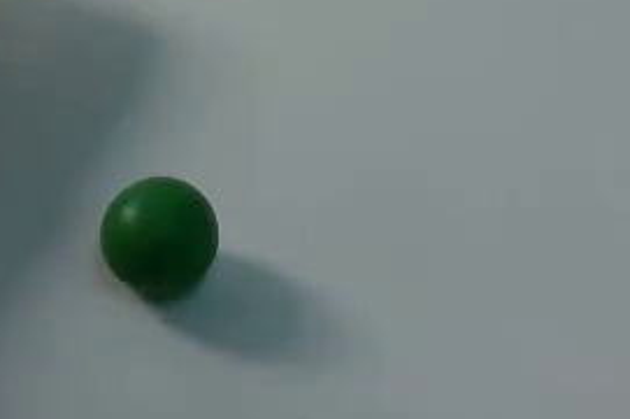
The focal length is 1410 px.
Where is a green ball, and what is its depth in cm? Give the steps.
Location: (159, 226)
Edge pixels: (119, 194), (201, 277)
Size in pixels = √((201 − 119)² + (277 − 194)²) = 117 px
Real size ≈ 4.3 cm
Depth = focal length × real size ÷ size in pixels = 1410 × 4.3 ÷ 117 = 51.8 cm
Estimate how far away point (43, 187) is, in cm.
57.6
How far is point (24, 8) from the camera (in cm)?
65.8
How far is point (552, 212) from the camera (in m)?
0.578
